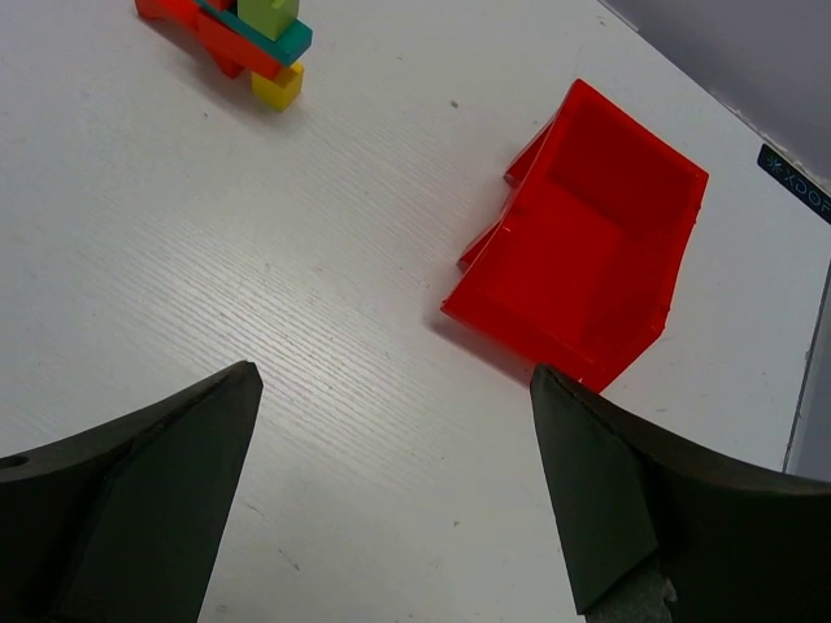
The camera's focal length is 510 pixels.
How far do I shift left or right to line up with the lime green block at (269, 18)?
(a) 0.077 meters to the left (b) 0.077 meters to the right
a
